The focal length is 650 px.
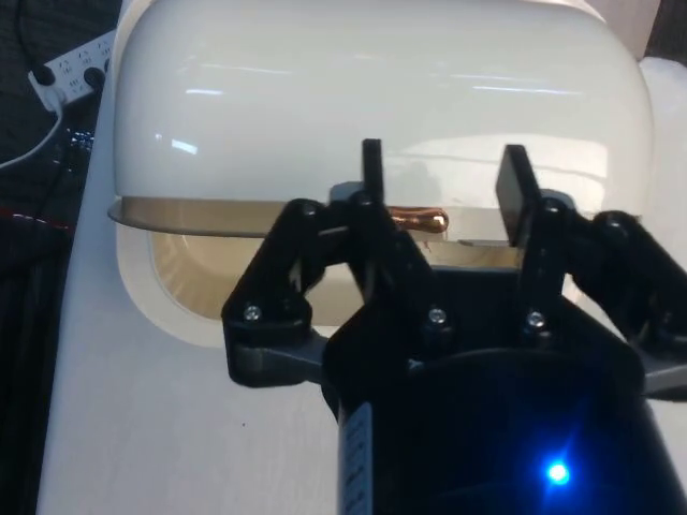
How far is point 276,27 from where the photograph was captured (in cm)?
33.1

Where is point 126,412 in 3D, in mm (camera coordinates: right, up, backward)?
(-210, -137, -629)

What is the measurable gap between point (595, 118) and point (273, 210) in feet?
0.58

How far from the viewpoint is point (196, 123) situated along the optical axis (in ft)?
1.07

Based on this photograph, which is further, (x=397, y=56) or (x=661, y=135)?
(x=661, y=135)

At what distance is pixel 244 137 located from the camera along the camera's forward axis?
12.84 inches

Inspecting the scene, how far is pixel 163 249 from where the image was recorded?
504 millimetres

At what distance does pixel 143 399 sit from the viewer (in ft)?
2.06

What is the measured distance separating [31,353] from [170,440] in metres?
0.77

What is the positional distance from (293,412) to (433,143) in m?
0.38

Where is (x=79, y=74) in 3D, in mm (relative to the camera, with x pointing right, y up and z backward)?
(-520, 381, -1290)

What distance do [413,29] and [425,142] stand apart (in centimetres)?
5.9

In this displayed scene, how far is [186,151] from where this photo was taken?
1.069 feet

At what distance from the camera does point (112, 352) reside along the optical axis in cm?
61.9

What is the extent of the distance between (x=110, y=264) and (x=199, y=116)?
1.054 ft

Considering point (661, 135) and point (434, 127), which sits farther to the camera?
point (661, 135)

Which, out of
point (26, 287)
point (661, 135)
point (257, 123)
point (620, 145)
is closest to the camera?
point (257, 123)

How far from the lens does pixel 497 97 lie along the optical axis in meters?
0.34

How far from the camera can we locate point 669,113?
605 mm

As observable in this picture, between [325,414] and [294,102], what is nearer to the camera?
[294,102]

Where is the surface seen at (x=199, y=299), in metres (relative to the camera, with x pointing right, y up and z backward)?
(-0.112, -0.024, -0.500)

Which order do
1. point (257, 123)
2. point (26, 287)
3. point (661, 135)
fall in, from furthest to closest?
1. point (26, 287)
2. point (661, 135)
3. point (257, 123)

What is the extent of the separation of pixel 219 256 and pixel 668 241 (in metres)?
0.42
